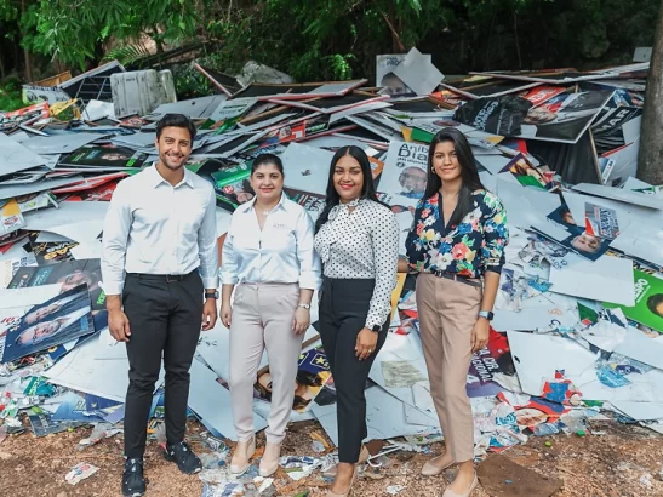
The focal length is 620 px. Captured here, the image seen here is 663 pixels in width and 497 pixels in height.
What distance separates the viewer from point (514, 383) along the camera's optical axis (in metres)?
3.21

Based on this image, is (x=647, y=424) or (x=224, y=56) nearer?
(x=647, y=424)

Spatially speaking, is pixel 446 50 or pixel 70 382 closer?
pixel 70 382

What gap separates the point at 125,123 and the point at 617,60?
20.1ft

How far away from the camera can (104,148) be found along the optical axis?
4.88 metres

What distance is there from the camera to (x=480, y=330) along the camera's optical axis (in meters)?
2.29

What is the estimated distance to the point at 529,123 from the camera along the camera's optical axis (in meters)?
5.31

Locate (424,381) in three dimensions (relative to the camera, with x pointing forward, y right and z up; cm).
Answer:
(322, 48, -68)

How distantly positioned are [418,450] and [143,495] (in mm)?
1179

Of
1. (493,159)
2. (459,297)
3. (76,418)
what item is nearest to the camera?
(459,297)

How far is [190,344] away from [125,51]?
8061 millimetres

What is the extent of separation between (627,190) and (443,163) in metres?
3.07

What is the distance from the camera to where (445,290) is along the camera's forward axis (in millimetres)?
2323

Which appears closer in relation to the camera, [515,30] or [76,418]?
[76,418]

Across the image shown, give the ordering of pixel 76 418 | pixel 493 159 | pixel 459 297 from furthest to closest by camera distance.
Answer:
1. pixel 493 159
2. pixel 76 418
3. pixel 459 297

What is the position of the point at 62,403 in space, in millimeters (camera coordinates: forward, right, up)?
(3000, -1329, -764)

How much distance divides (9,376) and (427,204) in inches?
92.7

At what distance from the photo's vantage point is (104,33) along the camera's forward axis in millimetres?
3610

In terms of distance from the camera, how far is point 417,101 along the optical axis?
19.3 ft

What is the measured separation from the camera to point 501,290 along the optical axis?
379 cm

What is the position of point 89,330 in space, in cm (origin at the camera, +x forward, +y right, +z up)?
(334, -133, -45)

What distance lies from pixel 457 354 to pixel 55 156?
11.9ft

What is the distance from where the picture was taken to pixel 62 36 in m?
3.36
